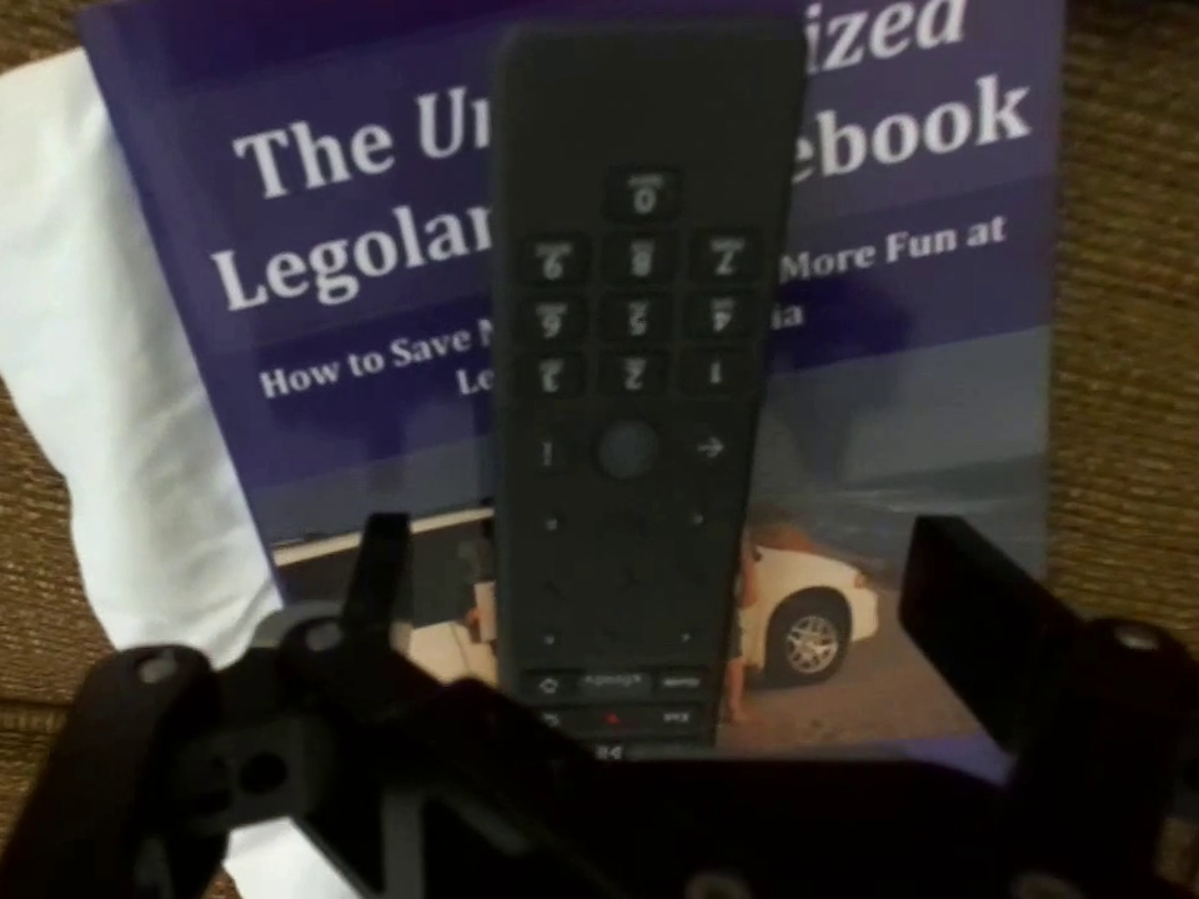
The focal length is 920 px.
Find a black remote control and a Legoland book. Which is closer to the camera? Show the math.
Black remote control: at (643, 108), depth: about 13.1 cm
Legoland book: at (300, 108), depth: about 15.2 cm
Comparison: 13.1 < 15.2
Answer: black remote control
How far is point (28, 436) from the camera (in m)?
0.202
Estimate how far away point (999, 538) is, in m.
0.187
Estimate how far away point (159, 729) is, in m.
0.096
